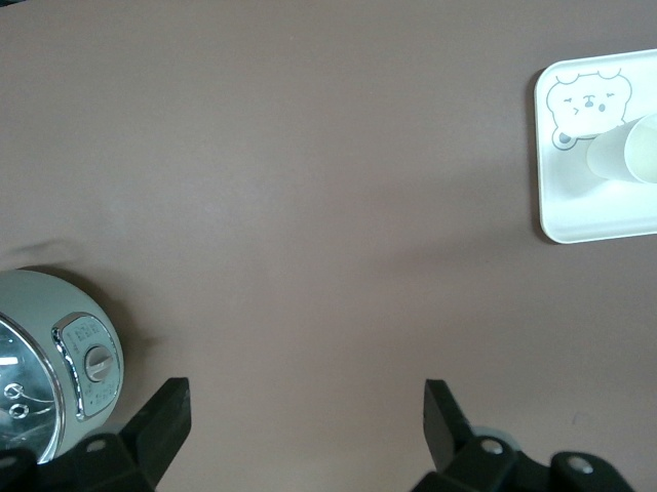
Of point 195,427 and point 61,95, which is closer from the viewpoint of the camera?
point 61,95

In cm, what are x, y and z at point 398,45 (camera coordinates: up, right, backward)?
(25.1, 8.2, -48.4)

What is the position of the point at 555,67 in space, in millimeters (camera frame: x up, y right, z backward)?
(223, 272, -478)

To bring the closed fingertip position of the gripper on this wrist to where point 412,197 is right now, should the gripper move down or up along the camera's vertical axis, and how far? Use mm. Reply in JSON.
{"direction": "up", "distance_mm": 130}

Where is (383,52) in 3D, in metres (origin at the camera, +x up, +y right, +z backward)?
(0.243, 0.063, -0.486)

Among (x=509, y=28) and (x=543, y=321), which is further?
(x=543, y=321)

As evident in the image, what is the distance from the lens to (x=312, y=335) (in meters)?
0.536

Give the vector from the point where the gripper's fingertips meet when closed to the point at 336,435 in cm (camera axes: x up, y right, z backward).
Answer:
(-19.7, 1.7, -39.1)

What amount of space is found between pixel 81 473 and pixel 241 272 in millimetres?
434

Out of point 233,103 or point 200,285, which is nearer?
point 233,103

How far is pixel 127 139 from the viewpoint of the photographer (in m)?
0.505

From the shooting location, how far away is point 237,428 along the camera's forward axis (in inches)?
21.92

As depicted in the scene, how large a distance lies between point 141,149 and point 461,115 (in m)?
0.408

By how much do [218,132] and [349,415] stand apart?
16.43 inches

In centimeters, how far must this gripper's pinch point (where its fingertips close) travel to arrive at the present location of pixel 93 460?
8.2

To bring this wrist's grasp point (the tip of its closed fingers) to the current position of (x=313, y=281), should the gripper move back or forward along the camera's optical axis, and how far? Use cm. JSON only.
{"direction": "forward", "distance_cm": 36.1}

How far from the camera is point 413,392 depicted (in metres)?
0.544

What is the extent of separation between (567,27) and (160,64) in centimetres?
50.0

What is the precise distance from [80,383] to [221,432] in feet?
0.672

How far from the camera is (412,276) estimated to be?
52.2 centimetres

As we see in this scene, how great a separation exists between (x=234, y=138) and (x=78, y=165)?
0.681ft

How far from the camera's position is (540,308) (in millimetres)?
525

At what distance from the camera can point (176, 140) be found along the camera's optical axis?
1.654 feet

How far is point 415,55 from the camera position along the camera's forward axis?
19.11 inches

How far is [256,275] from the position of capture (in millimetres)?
526
